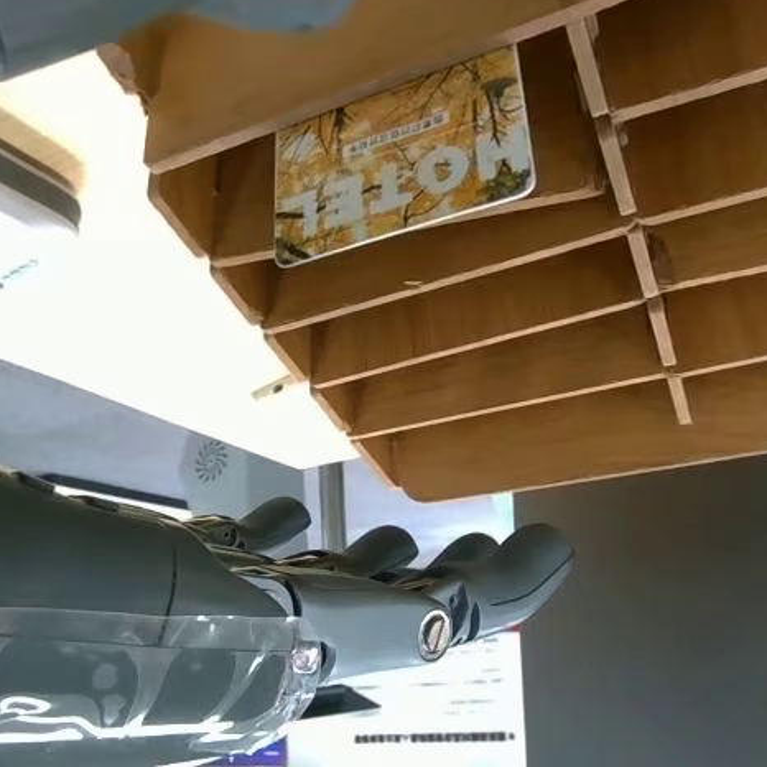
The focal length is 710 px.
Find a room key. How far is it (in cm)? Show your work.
Location: (407, 153)
Opposite edges: (273, 195), (527, 118)
Size in the image = √((527 − 273)² + (195 − 118)²) = 265 px
Actual size ≈ 5.5 cm
Distance = focal length × actual size ÷ size in the image = 710 × 5.5 ÷ 265 = 14.7 cm
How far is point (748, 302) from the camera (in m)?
0.19
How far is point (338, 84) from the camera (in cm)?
14.9
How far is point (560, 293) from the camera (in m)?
0.19
